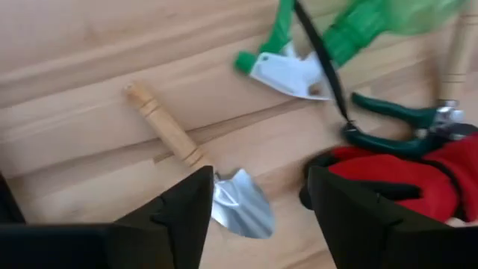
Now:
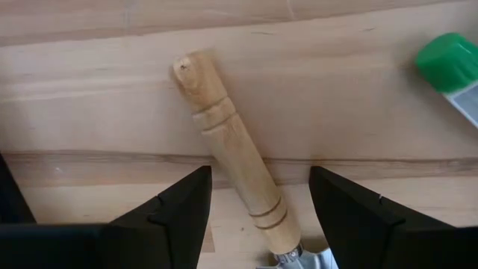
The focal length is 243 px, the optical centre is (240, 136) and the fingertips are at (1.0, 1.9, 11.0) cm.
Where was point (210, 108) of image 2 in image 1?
[146, 104]
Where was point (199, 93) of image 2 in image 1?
[139, 98]
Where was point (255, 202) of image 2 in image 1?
[182, 152]
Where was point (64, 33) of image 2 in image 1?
[54, 90]
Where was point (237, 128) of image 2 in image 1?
[165, 112]
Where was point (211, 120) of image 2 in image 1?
[148, 109]
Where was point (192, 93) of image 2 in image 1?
[135, 98]
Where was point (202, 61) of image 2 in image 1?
[140, 84]
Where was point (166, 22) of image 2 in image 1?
[116, 72]
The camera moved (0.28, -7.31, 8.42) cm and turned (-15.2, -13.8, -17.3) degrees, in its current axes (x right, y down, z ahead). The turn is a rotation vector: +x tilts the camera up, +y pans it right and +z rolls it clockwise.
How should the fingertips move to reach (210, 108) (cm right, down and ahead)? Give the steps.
Same point in image 1: (146, 104)
Lens distortion: small
Corrected for the turn = (146, 104) rotated by (15.2, 13.8, 17.3) degrees = (227, 20)
Disparity in y = 20 - 108 = -88 px
Pixels from centre = 20 - 136 = -116 px
Depth = (focal length · move down - pixels from centre · move ahead) / disparity = (243 · (-7.31) - (-116) · 8.42) / (-88) = (-1776.33 - (-976.72)) / (-88) = -799.61 / (-88) = 9.1 cm
Right of the camera = (x - centre x) · depth / focal length = (210 - 240) · 9.1 / 243 = -1.1 cm
Down from the camera = (y - centre y) · depth / focal length = (108 - 136) · 9.1 / 243 = -1.0 cm
Offset = (right, down, depth) - fingertips = (-1.1, -1.0, 9.1) - (1.0, 1.9, 11.0) = (-2.1, -2.9, -1.9) cm
Is that point where the fingertips would close? no
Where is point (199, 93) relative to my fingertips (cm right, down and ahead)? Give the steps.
Same point in image 1: (139, 98)
Lens distortion: small
Corrected for the turn = (139, 98) rotated by (15.2, 13.8, 17.3) degrees = (222, 11)
Disparity in y = 11 - 93 = -82 px
Pixels from centre = 11 - 136 = -125 px
Depth = (focal length · move down - pixels from centre · move ahead) / disparity = (243 · (-7.31) - (-125) · 8.42) / (-82) = (-1776.33 - (-1052.5)) / (-82) = -723.83 / (-82) = 8.8 cm
Right of the camera = (x - centre x) · depth / focal length = (199 - 240) · 8.8 / 243 = -1.5 cm
Down from the camera = (y - centre y) · depth / focal length = (93 - 136) · 8.8 / 243 = -1.6 cm
Offset = (right, down, depth) - fingertips = (-1.5, -1.6, 8.8) - (1.0, 1.9, 11.0) = (-2.5, -3.5, -2.2) cm
Is that point where the fingertips would close? no
